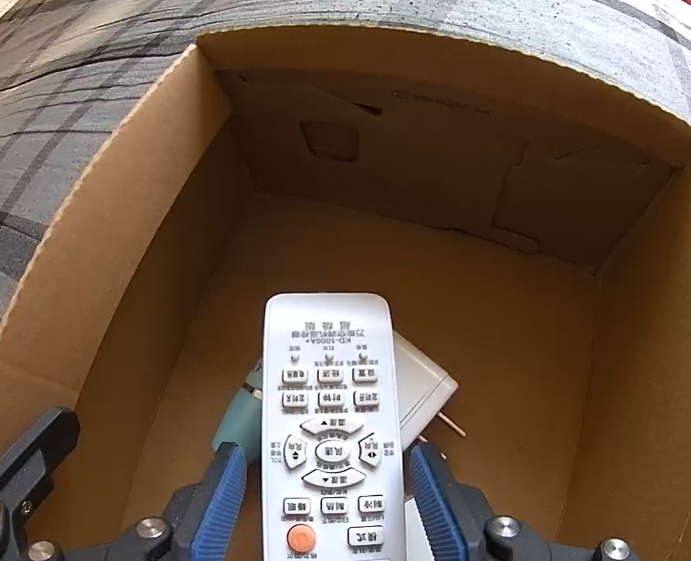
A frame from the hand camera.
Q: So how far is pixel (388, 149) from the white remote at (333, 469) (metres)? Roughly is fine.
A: 0.14 metres
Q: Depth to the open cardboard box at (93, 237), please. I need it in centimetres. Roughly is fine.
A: 12 centimetres
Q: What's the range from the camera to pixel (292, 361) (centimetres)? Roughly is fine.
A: 12 centimetres
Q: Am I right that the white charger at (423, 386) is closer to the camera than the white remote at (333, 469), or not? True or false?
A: false
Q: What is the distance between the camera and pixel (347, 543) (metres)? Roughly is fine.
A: 0.09 metres
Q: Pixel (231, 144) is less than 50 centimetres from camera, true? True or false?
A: true
